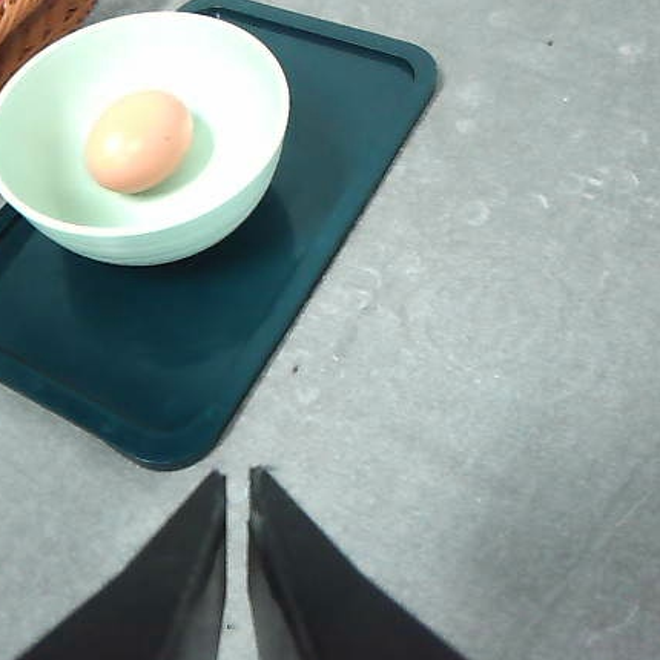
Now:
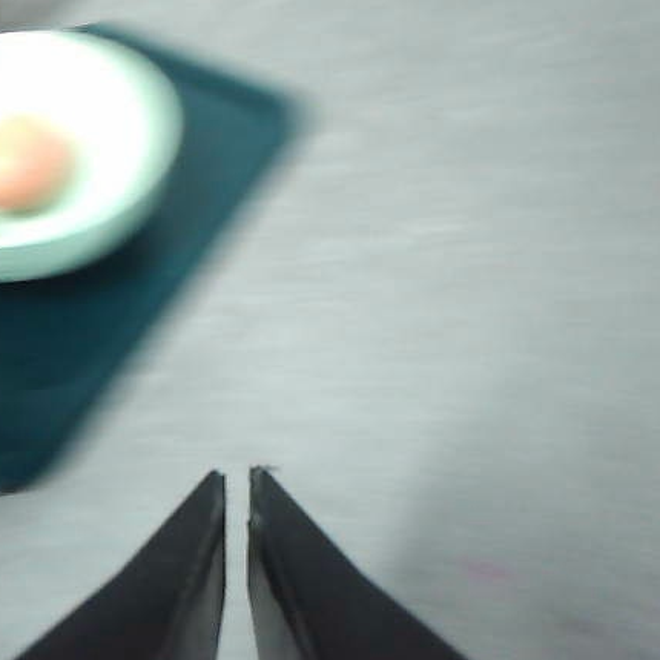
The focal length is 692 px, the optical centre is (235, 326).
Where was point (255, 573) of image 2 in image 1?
on the gripper
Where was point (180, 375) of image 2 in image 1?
[335, 352]
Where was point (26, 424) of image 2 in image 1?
[188, 402]
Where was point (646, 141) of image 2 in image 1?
out of view
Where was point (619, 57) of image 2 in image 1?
out of view
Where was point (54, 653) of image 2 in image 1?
on the gripper
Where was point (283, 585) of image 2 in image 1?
on the gripper
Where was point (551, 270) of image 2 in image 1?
out of view
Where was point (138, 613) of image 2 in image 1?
on the gripper
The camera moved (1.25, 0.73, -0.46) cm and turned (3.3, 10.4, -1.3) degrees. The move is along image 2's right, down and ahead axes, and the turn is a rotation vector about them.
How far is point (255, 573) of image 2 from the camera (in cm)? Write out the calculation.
Match in image 1: it moves with the camera, so can't triangulate
Estimated depth ≈ 10.9 cm
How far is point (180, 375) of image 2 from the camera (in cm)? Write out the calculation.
Match in image 1: (335, 352)
Lens distortion: small
Without the rotation = (335, 352) rotated by (-3.3, -10.4, 1.3) degrees = (208, 393)
Parallax in x = 208 - 180 = 28 px
Pixels from centre = 208 - 235 = -27 px
Depth = (focal length * move right - pixels from centre * move ahead) / parallax = (692 * 1.25 - (-27) * (-0.46)) / 28 = (865 - 12.42) / 28 = 852.58 / 28 = 30.4 cm
